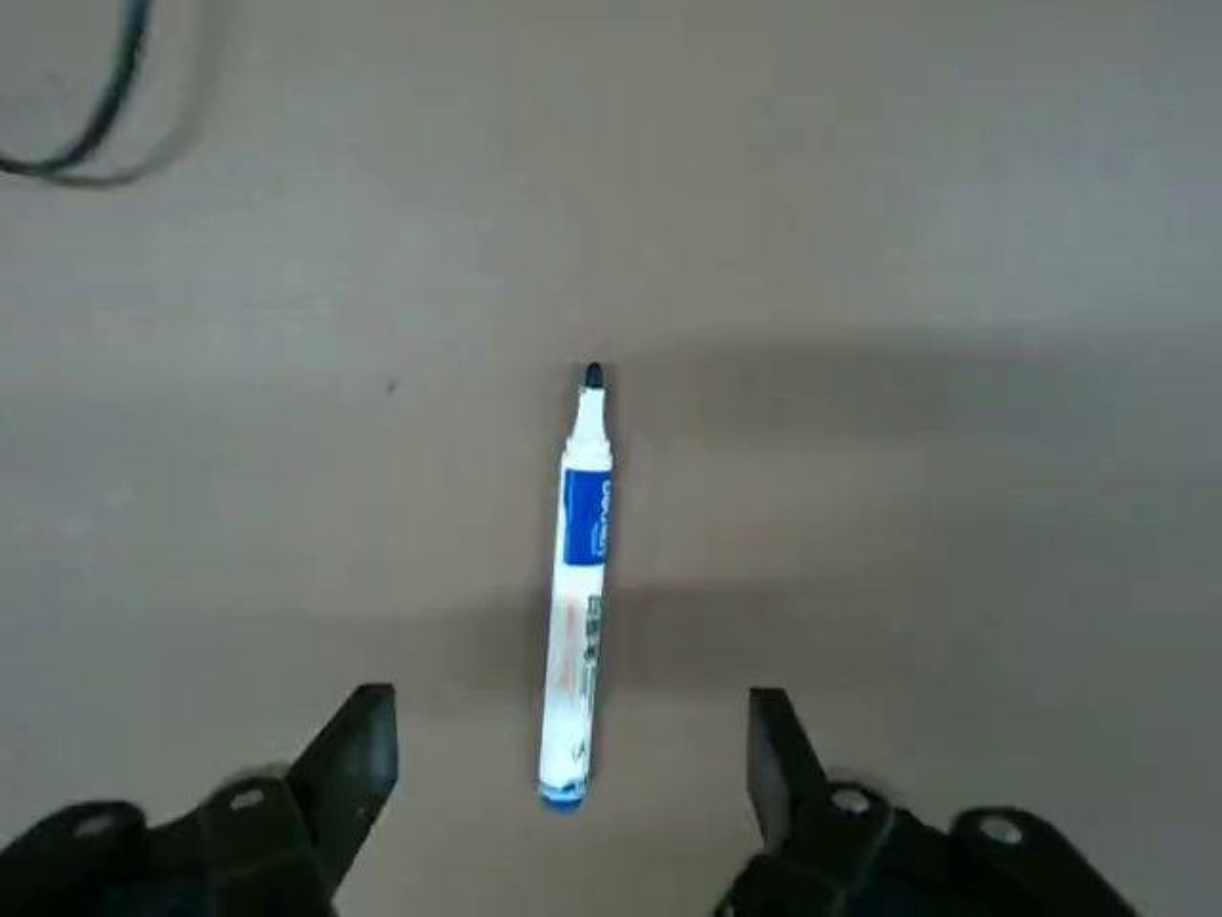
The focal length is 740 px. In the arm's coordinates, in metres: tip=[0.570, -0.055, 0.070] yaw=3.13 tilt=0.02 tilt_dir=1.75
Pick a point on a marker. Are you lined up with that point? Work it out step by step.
Marker: pixel (583, 507)
Going straight down, the gripper lands at: (588, 611)
Offset right in the image ≈ -0.001 m
Offset up in the image ≈ 0.032 m
Image right, in the arm's axes = (cos(yaw), sin(yaw)) = (cos(3.13), sin(3.13)) = (-1.000, 0.012)
Image up, in the arm's axes = (-sin(yaw), cos(yaw)) = (-0.012, -1.000)
Move = offset right × image right + offset up × image up = -0.001 × (-1.000, 0.012) + 0.032 × (-0.012, -1.000) = (0.001, -0.032) m
Target = tip + move = (0.570, -0.055) + (0.001, -0.032) = (0.571, -0.087) m
Distance to move = √(0.001² + (-0.032)²) = 0.032 m
Lined up (within 0.02 m)? 0.032 ≥ 0.02, so no
